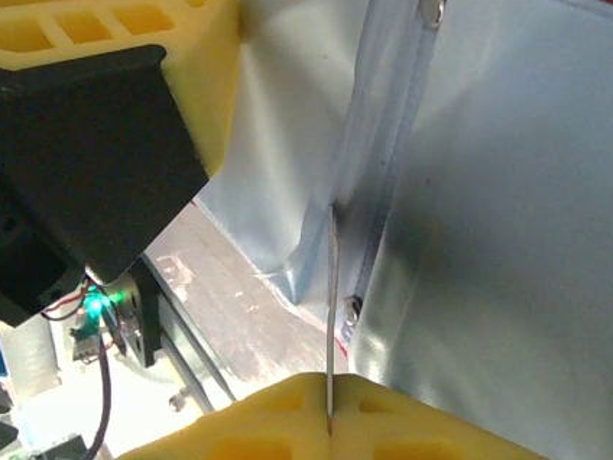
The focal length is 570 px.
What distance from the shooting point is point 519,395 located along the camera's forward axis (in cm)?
10.7

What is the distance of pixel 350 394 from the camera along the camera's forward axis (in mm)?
83

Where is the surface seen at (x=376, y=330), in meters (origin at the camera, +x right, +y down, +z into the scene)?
(0.016, 0.023, 0.130)

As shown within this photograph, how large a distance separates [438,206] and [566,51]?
38 mm

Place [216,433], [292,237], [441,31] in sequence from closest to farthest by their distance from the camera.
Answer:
[216,433] < [441,31] < [292,237]

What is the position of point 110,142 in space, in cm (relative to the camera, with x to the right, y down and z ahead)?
(-3.5, -1.6, 10.2)

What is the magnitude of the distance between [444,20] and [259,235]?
8.3 cm

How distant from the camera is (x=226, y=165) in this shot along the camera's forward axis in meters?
0.171

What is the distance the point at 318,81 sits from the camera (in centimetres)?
12.3

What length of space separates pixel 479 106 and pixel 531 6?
19 mm

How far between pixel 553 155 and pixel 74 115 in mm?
77

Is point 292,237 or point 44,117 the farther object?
point 292,237

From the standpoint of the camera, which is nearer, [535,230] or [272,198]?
[535,230]

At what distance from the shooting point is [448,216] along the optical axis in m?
0.107

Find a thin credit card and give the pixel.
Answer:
(331, 292)

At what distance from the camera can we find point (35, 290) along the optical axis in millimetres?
126

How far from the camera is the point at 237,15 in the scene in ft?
0.429

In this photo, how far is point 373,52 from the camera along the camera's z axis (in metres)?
0.107
